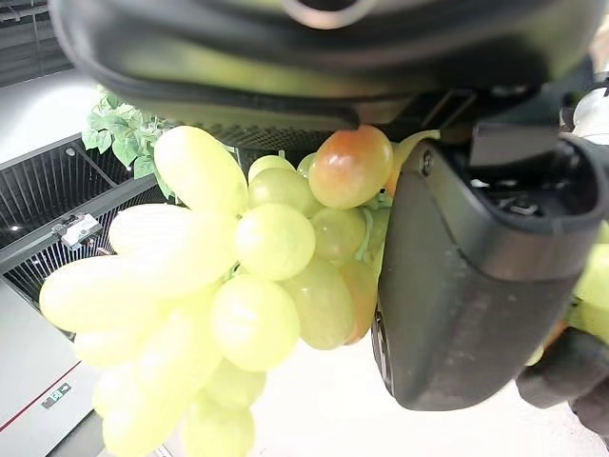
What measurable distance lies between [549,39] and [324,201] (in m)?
0.056

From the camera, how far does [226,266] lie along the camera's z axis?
0.078 metres

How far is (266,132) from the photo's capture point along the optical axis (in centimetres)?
8.3

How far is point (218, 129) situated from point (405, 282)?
0.203 ft

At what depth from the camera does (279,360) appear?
0.072 meters

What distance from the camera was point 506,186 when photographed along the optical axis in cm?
5.9

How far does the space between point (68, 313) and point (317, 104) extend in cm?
7.8

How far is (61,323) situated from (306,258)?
0.209 feet

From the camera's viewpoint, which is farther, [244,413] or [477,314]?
[244,413]

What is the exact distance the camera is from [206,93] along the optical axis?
5.3 cm

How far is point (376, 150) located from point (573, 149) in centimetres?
4.0

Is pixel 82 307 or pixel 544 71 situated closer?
pixel 544 71

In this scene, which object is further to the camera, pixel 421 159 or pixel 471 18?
pixel 421 159

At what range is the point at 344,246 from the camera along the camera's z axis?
0.088 m

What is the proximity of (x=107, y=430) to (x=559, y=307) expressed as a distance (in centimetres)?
11.3

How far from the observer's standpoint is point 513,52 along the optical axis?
44 mm

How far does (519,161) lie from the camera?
0.183 feet

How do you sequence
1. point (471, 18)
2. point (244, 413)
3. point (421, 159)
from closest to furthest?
point (471, 18) → point (421, 159) → point (244, 413)

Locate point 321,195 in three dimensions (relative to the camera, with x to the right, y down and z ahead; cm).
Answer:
(0.1, -1.2, 8.2)

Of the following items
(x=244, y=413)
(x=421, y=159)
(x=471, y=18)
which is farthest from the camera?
(x=244, y=413)

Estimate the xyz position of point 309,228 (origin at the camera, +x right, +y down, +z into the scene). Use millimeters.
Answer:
(-2, -3, 75)

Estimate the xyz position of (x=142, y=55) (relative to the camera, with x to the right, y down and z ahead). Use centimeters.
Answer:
(-2.9, -3.0, 4.6)

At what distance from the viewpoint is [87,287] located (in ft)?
0.237
